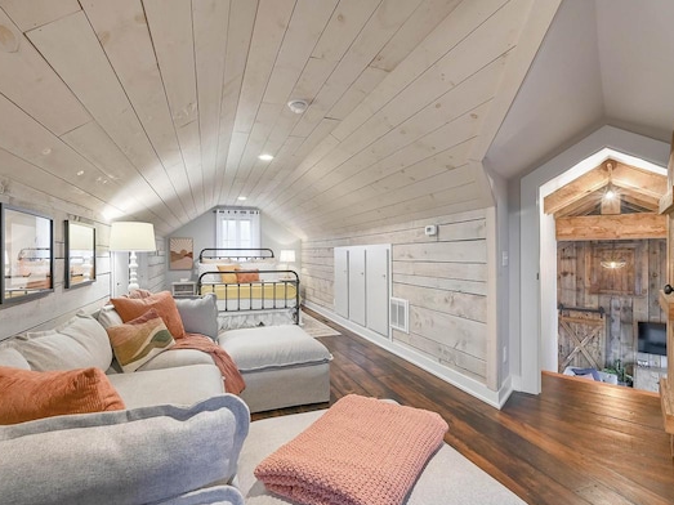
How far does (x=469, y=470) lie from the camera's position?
1.03m

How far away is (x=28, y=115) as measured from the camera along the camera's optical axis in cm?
113

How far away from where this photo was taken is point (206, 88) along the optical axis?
173 cm

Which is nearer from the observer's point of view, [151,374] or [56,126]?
[56,126]

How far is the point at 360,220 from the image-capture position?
14.7 ft

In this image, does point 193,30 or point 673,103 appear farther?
point 673,103

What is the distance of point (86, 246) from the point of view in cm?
256

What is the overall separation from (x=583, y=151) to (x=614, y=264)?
448cm

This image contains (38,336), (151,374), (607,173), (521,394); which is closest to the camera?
(38,336)

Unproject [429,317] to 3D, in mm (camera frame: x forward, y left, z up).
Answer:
(3344, -902, -647)

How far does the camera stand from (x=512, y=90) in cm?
179

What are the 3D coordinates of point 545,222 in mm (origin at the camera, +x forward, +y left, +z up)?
(3900, -2321, 339)

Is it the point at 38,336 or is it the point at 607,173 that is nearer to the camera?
the point at 38,336

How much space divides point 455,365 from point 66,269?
3.20m

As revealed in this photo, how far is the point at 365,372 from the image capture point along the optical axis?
3.22m

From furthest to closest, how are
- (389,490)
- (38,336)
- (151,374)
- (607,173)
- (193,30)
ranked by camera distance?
(607,173) → (151,374) → (38,336) → (193,30) → (389,490)

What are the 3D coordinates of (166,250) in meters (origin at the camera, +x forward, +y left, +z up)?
(6.74, 3.65, 0.04)

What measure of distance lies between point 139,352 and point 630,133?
363cm

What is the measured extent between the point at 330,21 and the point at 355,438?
169cm

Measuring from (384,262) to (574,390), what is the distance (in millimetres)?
2116

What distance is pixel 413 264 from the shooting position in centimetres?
360

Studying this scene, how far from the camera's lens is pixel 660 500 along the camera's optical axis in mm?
1691

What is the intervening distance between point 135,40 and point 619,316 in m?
7.66
